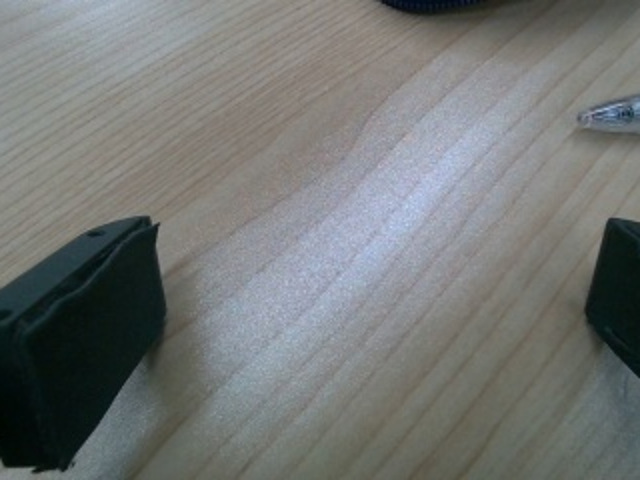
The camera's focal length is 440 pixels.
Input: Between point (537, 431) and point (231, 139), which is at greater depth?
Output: point (231, 139)
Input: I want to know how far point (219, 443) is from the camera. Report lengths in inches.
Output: 3.4
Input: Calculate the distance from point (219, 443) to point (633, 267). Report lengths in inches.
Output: 3.3
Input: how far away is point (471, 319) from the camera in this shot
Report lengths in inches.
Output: 3.7
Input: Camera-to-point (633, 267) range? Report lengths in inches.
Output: 2.8
